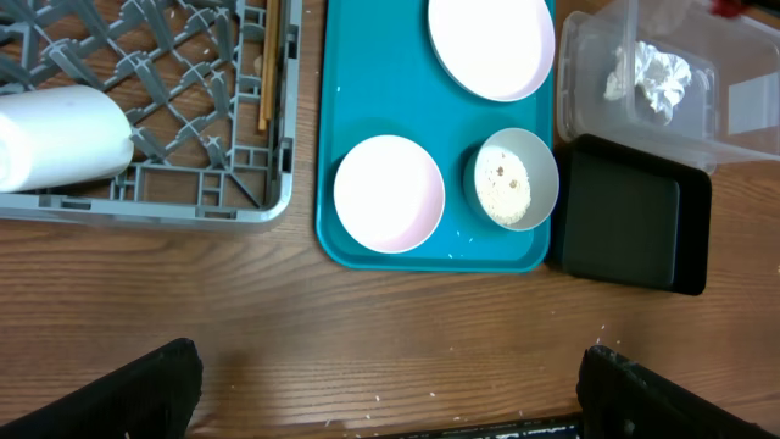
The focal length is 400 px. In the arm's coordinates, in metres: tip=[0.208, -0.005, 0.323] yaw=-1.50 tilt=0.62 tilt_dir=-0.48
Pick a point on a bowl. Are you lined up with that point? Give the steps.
Bowl: pixel (388, 187)
Spot straight below the gripper: (275, 272)
Offset right in the image ≈ 0.115 m
Offset up in the image ≈ 0.092 m
Image right, in the arm's axes = (cos(yaw), sin(yaw)) = (cos(-1.50), sin(-1.50)) = (0.071, -0.997)
Image up, in the arm's axes = (-sin(yaw), cos(yaw)) = (0.997, 0.071)
Move = offset right × image right + offset up × image up = 0.115 × (0.071, -0.997) + 0.092 × (0.997, 0.071) = (0.100, -0.108) m
Goal = tip + move = (0.208, -0.005) + (0.100, -0.108) = (0.308, -0.113) m
Distance to move = √(0.100² + (-0.108)²) = 0.147 m
Lined up (within 0.02 m)? 0.147 ≥ 0.02, so no
